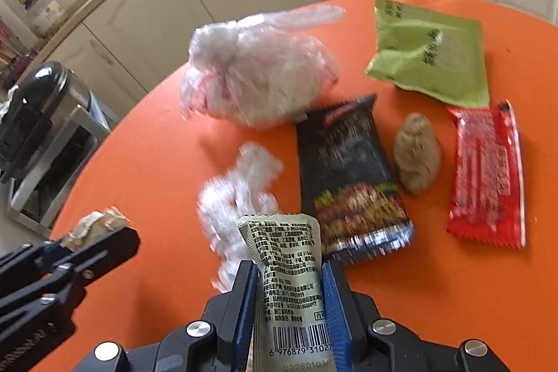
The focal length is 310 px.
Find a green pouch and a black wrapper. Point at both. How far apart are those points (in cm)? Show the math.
Green pouch: at (432, 56), depth ≈ 15.5 cm
Black wrapper: at (350, 176), depth ≈ 14.9 cm
Offset across the image ≈ 9.1 cm
Depth offset = 15.5 − 14.9 = 0.6 cm
Distance = √(offset across the image² + depth offset²) = √(9.1² + 0.6²) = 9.1 cm
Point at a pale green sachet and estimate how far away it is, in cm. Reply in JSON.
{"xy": [287, 256], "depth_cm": 11.4}
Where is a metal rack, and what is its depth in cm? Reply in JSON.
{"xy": [65, 149], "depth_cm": 57.6}
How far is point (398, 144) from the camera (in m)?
0.140
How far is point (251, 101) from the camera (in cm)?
16.9
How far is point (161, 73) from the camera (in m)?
1.203
